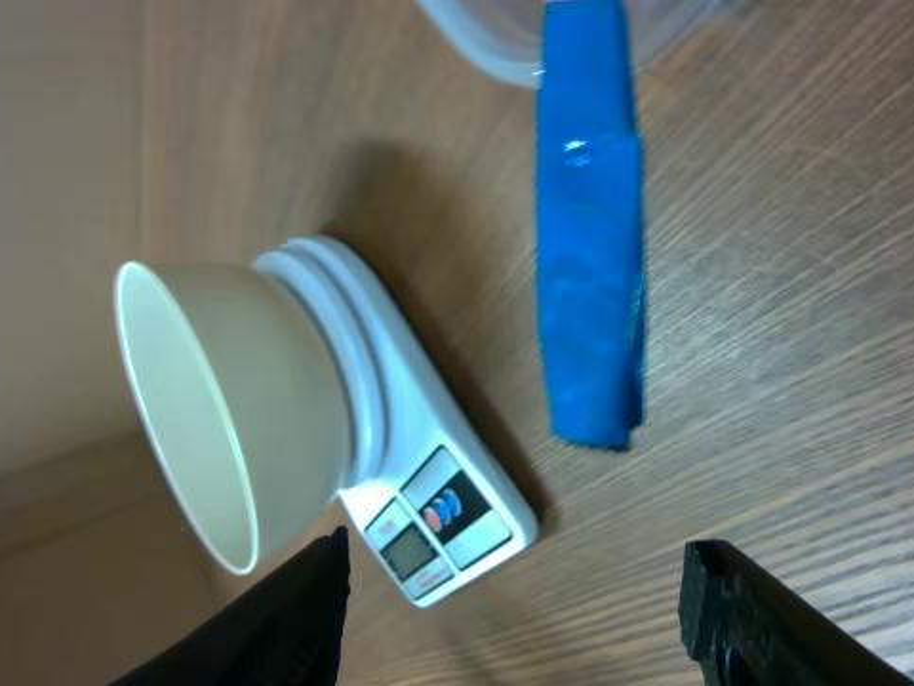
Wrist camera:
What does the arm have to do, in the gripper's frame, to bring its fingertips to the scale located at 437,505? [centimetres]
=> It's 4.7 cm left, 13.9 cm down and 18.3 cm forward.
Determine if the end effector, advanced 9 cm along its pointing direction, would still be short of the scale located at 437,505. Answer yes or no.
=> Yes.
